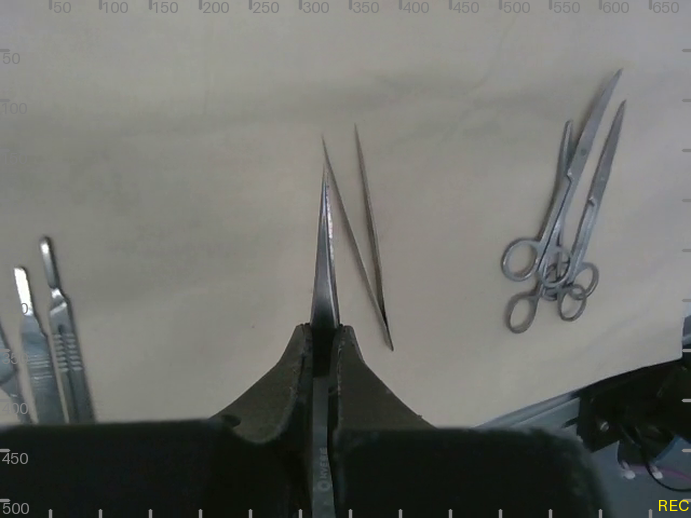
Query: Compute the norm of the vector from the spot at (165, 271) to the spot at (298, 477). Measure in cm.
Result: approx 16.6 cm
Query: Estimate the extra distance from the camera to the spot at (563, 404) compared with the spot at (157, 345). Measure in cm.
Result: by 14.1 cm
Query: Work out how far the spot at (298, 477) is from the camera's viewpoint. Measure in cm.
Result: The depth is 5.7 cm.
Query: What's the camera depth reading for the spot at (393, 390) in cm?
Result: Estimated at 27.6 cm.
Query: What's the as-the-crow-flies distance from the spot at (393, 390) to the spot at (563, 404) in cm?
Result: The distance is about 17.2 cm.
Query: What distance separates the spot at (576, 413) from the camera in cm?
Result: Approximately 36.3 cm.
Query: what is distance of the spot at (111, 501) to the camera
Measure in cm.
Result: Estimated at 3.0 cm.
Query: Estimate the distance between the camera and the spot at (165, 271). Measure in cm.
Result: Around 20.0 cm.
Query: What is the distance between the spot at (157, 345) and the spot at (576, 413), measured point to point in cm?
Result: Just about 34.2 cm.
